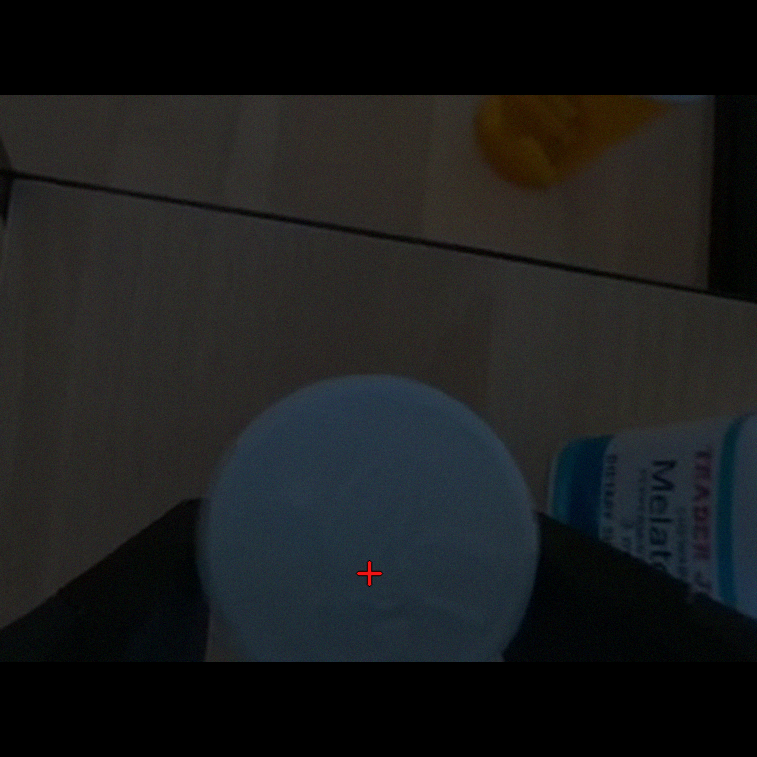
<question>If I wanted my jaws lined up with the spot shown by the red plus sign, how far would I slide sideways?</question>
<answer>0.001 m right.</answer>
